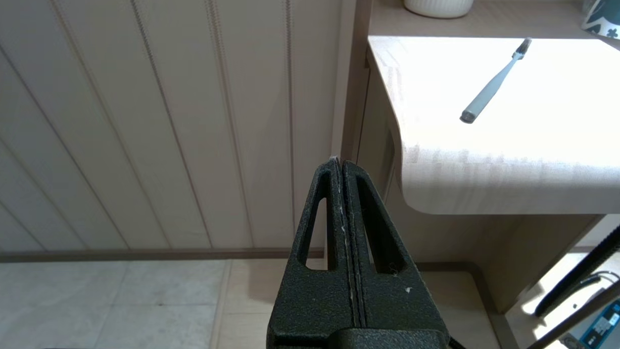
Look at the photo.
Need depth of the surface at (327, 90) from the camera. (Unit: inches)
Answer:
approx. 24.7 inches
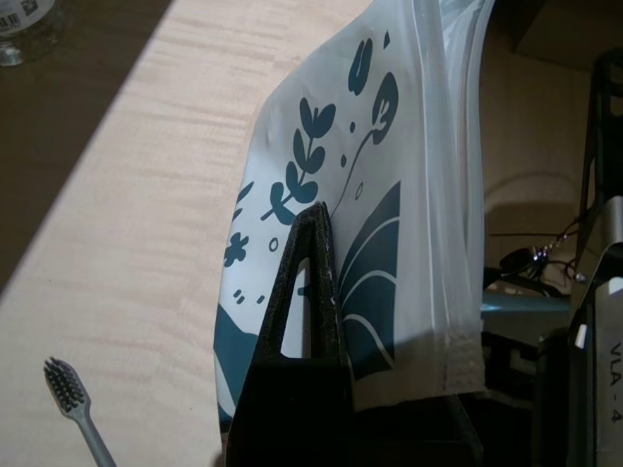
Need depth of the toothbrush seen at (74, 408) from the camera. (Unit: inches)
Answer:
approx. 7.3 inches
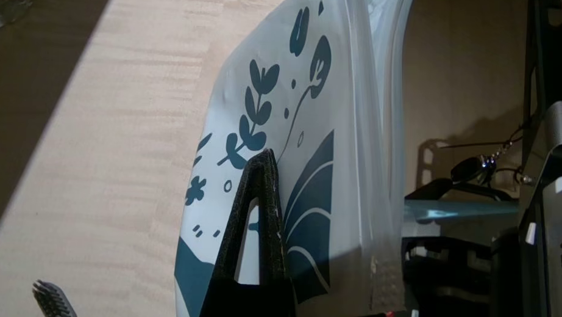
Need depth of the surface at (144, 12) from the camera. (Unit: inches)
Answer:
approx. 10.7 inches
